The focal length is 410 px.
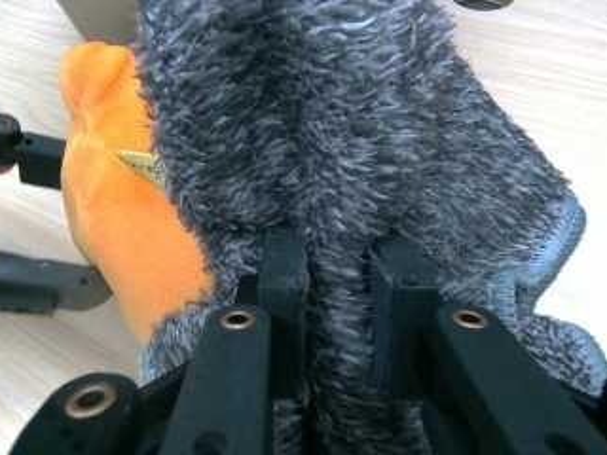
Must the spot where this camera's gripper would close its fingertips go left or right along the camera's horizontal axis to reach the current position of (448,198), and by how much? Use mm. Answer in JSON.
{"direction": "right", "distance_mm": 31}

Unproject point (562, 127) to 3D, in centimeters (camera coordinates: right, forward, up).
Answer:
(15.5, 25.0, 6.0)

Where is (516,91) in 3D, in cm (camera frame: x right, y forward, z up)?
(13.9, 27.0, 8.8)

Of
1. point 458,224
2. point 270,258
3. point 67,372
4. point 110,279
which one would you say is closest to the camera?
point 270,258

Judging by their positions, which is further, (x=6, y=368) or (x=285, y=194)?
(x=6, y=368)

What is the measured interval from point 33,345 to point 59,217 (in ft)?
0.262

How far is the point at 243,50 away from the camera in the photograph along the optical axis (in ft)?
0.278

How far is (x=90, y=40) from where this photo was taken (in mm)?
294

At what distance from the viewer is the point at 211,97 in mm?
86

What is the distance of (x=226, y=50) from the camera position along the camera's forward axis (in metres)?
0.084

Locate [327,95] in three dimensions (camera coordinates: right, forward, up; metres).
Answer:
(0.005, 0.085, 0.027)

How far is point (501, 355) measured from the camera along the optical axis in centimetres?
6.1

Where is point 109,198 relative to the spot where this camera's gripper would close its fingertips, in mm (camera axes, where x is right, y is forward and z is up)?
(-69, 20, 16)

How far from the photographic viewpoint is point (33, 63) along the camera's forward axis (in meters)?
0.340

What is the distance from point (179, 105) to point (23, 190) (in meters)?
0.231

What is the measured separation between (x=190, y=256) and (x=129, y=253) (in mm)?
20

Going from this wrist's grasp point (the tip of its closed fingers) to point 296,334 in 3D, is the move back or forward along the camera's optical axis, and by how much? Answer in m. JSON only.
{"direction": "back", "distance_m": 0.037}

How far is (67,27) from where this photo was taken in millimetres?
368

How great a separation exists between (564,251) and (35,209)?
27.3cm

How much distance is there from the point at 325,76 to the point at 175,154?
36mm

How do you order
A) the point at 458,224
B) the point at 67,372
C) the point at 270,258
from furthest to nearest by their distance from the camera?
1. the point at 67,372
2. the point at 458,224
3. the point at 270,258

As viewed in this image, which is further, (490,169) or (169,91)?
(490,169)

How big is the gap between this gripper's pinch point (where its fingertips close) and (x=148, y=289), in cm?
5.6

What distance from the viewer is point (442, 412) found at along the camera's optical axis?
0.227ft

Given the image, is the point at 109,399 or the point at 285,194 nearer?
the point at 109,399

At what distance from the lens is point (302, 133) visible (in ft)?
0.297

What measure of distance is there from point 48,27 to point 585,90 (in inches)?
17.28
